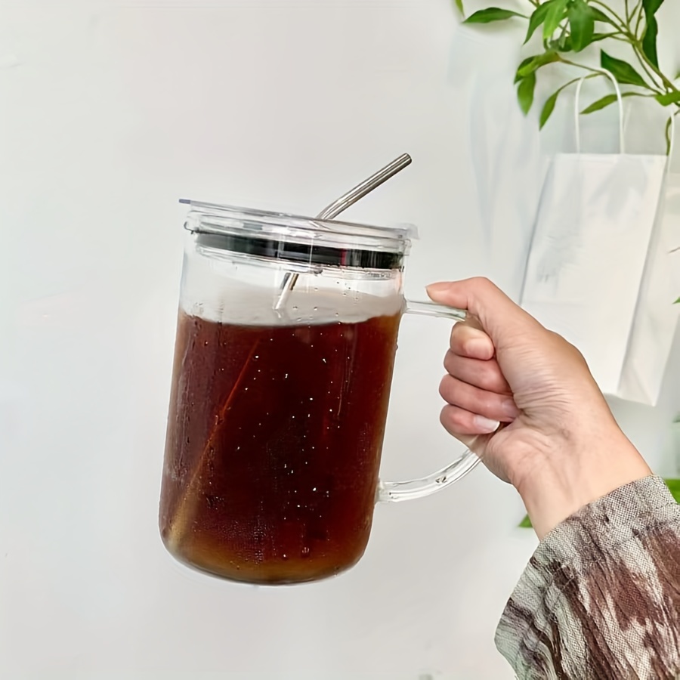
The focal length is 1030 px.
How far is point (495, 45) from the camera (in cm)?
70.0
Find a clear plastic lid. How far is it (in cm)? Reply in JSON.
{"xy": [298, 237], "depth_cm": 50.6}
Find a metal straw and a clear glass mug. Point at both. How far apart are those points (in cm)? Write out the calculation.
Metal straw: at (342, 206), depth ≈ 56.1 cm
Clear glass mug: at (283, 395), depth ≈ 51.5 cm
Offset across the image ≈ 10.4 cm
Depth offset = 56.1 − 51.5 = 4.6 cm
Distance = √(offset across the image² + depth offset²) = √(10.4² + 4.6²) = 11.4 cm
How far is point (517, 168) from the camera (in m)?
0.715
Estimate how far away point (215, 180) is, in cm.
66.1
